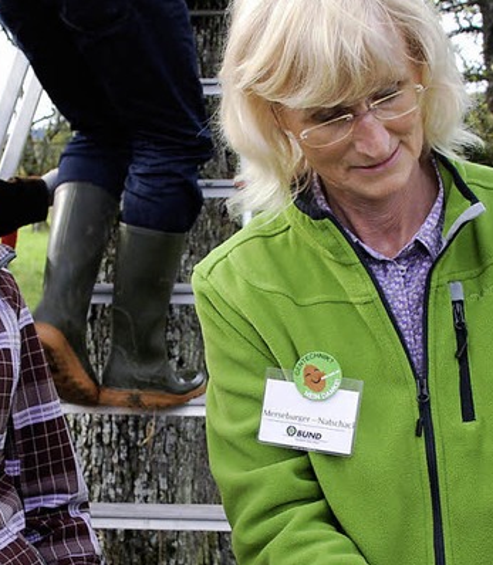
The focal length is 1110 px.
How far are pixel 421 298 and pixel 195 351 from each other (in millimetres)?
1543

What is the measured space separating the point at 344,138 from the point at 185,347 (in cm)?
157

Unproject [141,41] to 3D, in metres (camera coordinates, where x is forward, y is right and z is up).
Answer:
(2.32, -0.21, 0.49)

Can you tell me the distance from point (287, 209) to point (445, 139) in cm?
26

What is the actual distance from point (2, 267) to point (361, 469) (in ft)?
1.95

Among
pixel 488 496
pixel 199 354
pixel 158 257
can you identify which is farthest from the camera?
pixel 199 354

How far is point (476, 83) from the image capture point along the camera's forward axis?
27.1ft

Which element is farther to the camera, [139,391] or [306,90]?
[139,391]

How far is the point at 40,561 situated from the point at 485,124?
24.4ft

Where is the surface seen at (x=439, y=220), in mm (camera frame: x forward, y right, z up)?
(1623, 283, 90)

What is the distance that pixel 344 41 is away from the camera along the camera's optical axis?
1.51 m

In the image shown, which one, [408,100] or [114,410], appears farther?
[114,410]

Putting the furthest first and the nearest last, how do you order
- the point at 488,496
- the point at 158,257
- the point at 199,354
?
the point at 199,354 → the point at 158,257 → the point at 488,496

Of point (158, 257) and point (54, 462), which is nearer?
point (54, 462)

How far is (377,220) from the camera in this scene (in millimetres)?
1625

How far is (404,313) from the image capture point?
5.20 feet

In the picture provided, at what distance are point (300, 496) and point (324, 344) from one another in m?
0.22

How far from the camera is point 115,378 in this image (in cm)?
262

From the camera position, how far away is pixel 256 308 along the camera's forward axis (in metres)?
1.60

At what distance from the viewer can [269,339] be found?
1.59 m

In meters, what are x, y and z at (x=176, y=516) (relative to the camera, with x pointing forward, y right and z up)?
(2.62, -0.17, -0.55)

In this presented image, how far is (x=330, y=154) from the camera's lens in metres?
1.58

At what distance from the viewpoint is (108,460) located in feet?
9.94
